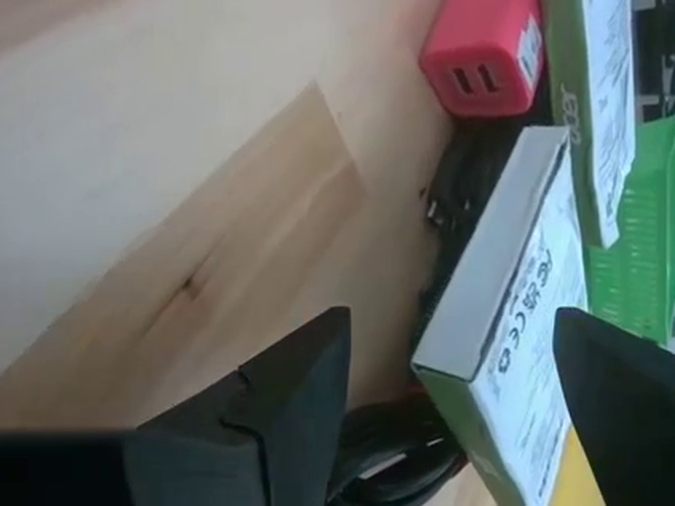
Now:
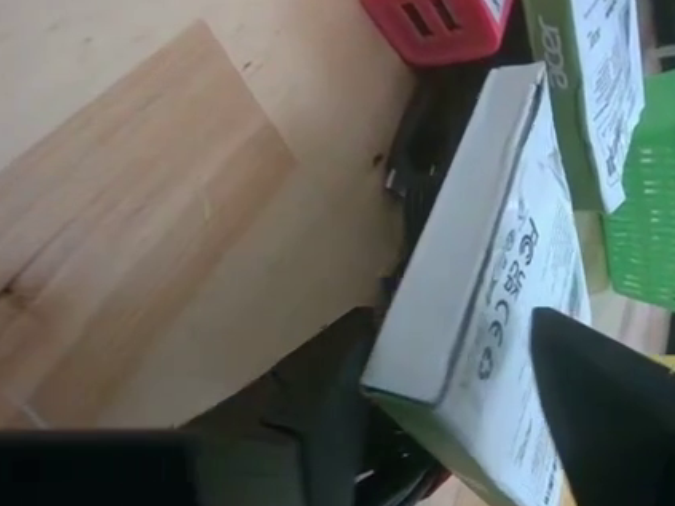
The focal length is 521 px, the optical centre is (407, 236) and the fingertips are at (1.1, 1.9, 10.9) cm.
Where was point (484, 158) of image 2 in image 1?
[515, 200]
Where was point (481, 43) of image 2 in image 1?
[515, 104]
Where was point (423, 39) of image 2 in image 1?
[466, 95]
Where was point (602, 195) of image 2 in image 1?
[601, 234]
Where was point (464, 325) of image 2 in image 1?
[494, 325]
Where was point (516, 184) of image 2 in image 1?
[539, 222]
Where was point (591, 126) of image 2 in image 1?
[596, 176]
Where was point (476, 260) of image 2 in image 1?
[505, 278]
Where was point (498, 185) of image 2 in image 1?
[525, 222]
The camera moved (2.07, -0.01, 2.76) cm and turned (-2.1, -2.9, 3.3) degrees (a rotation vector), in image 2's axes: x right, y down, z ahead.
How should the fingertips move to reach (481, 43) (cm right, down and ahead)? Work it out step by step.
Same point in image 1: (515, 104)
Lens distortion: small
Corrected for the turn = (515, 104) rotated by (2.1, 2.9, -3.3) degrees = (536, 75)
Shift in x = 536 − 481 = 55 px
Pixels from centre = 536 − 407 = 129 px
Depth = (focal length × move right − pixels from centre × move ahead) / shift = (521 × 2.07 − 129 × 2.76) / 55 = (1078.47 − 356.04) / 55 = 722.43 / 55 = 13.1 cm
Right of the camera = (x − centre x) × depth / focal length = (481 − 407) × 13.1 / 521 = 1.9 cm
Down from the camera = (y − centre y) × depth / focal length = (43 − 236) × 13.1 / 521 = -4.9 cm
Offset = (right, down, depth) − fingertips = (1.9, -4.9, 13.1) − (1.1, 1.9, 10.9) = (0.8, -6.8, 2.2) cm
Between the fingers? no
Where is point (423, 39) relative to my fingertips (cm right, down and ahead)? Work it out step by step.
Same point in image 1: (466, 95)
Lens distortion: small
Corrected for the turn = (466, 95) rotated by (2.1, 2.9, -3.3) degrees = (485, 69)
Shift in x = 485 − 423 = 62 px
Pixels from centre = 485 − 407 = 78 px
Depth = (focal length × move right − pixels from centre × move ahead) / shift = (521 × 2.07 − 78 × 2.76) / 62 = (1078.47 − 215.28) / 62 = 863.19 / 62 = 13.9 cm
Right of the camera = (x − centre x) × depth / focal length = (423 − 407) × 13.9 / 521 = 0.4 cm
Down from the camera = (y − centre y) × depth / focal length = (39 − 236) × 13.9 / 521 = -5.3 cm
Offset = (right, down, depth) − fingertips = (0.4, -5.3, 13.9) − (1.1, 1.9, 10.9) = (-0.7, -7.2, 3.0) cm
Between the fingers? no
